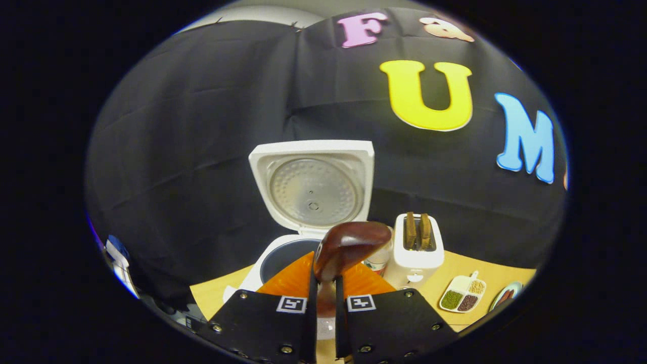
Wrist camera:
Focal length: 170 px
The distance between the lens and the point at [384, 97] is 0.46 m.
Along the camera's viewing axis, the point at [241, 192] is 0.73 m out.
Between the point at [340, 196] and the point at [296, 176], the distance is 0.09 m.
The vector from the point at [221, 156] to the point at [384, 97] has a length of 0.72 m.
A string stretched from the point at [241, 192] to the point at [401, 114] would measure 0.79 m.
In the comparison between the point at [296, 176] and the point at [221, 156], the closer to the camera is the point at [296, 176].
